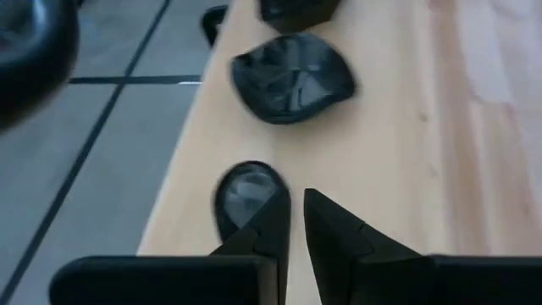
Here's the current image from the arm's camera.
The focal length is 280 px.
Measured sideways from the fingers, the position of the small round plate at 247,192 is three centimetres left.
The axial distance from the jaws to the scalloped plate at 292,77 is fourteen centimetres.
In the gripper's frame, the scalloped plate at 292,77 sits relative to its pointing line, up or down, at four centimetres up.
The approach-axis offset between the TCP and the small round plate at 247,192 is eight centimetres.
